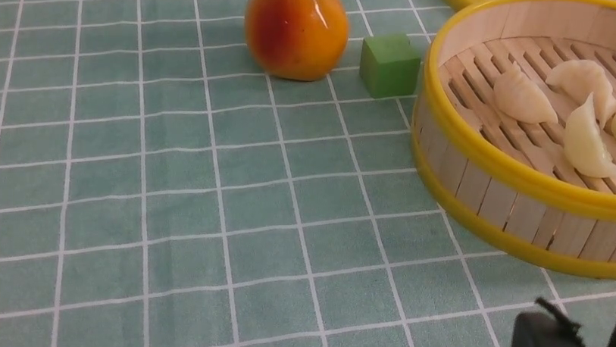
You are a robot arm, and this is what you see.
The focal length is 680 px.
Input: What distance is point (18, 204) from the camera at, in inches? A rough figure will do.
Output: 18 in
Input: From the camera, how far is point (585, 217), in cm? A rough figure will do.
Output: 39 cm
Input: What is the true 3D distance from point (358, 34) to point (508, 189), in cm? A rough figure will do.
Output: 25 cm
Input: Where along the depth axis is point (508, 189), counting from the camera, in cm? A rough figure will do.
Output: 40 cm
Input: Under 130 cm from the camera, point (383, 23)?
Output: yes
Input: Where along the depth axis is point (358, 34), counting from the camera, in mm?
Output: 607 mm
